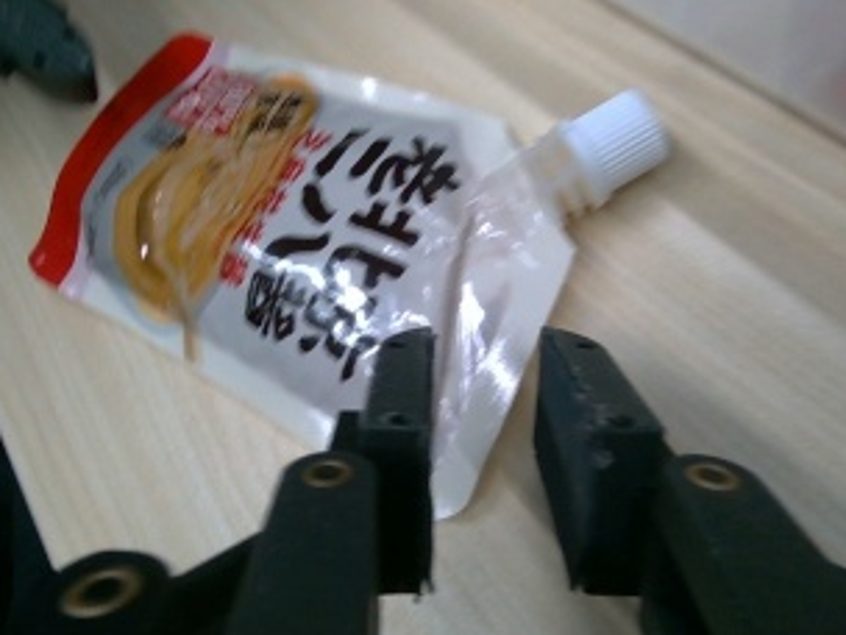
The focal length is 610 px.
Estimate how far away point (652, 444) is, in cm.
6.9
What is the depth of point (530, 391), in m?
0.129
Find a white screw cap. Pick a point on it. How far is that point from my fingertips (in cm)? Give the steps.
Where the fingertips would meet: pixel (473, 366), depth ≈ 11.2 cm
White screw cap: pixel (616, 137), depth ≈ 12.7 cm
Ahead = object depth - fingertip depth = 12.7 - 11.2 = 1.5 cm
Right of the fingertips ≈ 3.1 cm
Down from the fingertips ≈ -4.7 cm
Straight-line distance = √(ahead² + right² + down²) = √(1.5² + 3.1² + (-4.7)²) = 5.8 cm
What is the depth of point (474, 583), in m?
0.120
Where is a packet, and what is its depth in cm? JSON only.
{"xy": [301, 213], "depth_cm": 14.5}
